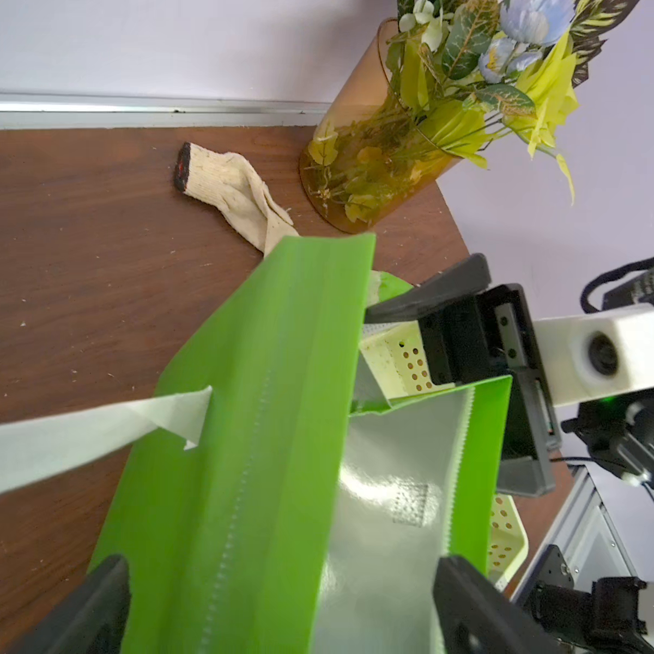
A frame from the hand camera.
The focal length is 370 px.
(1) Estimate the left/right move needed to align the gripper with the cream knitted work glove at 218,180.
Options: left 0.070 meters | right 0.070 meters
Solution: left 0.070 meters
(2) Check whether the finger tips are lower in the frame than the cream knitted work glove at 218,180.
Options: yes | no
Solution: yes
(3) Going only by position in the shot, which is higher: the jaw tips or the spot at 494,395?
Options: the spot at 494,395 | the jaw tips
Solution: the spot at 494,395
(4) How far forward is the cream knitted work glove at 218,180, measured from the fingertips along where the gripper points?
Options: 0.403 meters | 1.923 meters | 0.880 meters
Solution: 0.403 meters
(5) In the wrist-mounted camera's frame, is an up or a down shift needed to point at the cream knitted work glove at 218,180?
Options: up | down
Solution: up
